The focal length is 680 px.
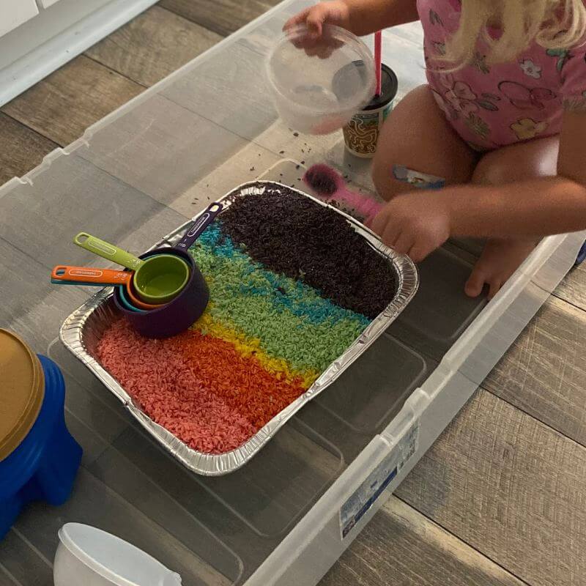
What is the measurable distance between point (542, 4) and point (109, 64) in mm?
830

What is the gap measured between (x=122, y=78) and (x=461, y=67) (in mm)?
646

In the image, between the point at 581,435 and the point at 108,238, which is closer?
the point at 581,435

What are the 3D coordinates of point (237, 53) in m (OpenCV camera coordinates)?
(-0.09, -0.37, 1.06)

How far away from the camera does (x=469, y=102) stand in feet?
2.49

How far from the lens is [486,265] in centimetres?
81

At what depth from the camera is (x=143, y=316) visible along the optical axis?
733 millimetres

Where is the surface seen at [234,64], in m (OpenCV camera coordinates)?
(-0.09, -0.35, 1.05)

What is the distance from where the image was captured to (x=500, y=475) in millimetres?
724

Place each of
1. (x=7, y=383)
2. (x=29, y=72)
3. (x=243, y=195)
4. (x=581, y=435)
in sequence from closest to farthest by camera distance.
(x=7, y=383), (x=581, y=435), (x=243, y=195), (x=29, y=72)

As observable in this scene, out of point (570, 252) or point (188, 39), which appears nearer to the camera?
point (570, 252)

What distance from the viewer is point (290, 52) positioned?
89cm

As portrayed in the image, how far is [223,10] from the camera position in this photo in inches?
49.4

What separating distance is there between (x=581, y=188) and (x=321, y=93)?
37 centimetres

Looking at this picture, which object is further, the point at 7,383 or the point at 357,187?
the point at 357,187

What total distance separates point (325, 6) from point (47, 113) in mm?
523

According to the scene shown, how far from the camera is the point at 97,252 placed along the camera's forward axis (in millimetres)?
757

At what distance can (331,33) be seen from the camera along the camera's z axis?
834 mm

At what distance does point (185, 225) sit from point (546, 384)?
18.6 inches

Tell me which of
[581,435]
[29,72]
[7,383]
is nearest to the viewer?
[7,383]

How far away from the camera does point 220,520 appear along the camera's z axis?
27.5 inches

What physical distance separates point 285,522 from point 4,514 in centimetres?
28

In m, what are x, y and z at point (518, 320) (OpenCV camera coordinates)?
(0.26, 0.03, 0.79)
